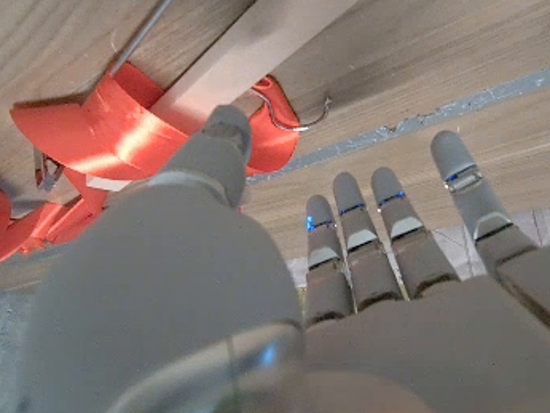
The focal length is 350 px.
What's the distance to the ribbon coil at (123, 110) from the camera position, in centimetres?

23.2 cm.

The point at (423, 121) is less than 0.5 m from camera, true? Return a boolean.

True

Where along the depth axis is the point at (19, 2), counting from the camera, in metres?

0.195 m.

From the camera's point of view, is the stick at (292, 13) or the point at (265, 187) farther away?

The point at (265, 187).

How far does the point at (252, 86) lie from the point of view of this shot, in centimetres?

23.8 cm.

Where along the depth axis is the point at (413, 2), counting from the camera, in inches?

7.2 in.

